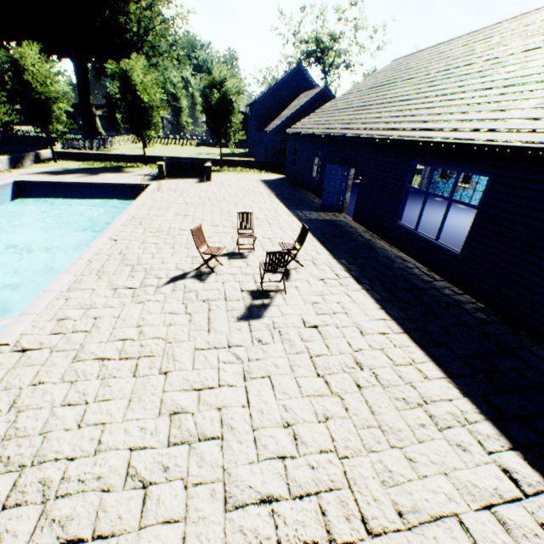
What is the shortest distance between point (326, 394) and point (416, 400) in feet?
4.40

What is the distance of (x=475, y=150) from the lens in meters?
6.16

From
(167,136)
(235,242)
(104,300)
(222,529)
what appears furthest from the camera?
(167,136)

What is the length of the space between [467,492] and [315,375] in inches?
84.2

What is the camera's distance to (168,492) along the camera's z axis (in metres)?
2.84

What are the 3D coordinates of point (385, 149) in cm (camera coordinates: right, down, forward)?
(418, -453, 1003)

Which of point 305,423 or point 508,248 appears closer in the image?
point 305,423

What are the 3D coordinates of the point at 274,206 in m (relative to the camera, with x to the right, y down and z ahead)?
(0.11, -3.41, 14.09)

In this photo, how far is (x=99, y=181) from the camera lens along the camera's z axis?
55.0ft

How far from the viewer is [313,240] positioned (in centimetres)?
984

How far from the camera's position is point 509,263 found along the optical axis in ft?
19.5

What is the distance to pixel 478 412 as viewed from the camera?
3.92 m

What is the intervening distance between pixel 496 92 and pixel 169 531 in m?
11.2

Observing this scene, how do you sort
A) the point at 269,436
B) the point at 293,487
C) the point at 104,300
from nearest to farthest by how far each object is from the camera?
the point at 293,487 < the point at 269,436 < the point at 104,300

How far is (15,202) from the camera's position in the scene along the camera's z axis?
15758mm

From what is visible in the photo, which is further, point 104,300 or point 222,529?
point 104,300

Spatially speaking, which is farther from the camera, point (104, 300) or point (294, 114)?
point (294, 114)

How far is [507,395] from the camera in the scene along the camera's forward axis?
4.22m

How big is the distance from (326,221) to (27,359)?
10738 mm

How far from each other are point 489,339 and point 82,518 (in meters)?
6.84

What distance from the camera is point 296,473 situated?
3.07m

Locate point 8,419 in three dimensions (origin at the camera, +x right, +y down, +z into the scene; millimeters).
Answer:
(-3316, 1853, 3418)

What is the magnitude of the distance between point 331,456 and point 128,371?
3140mm
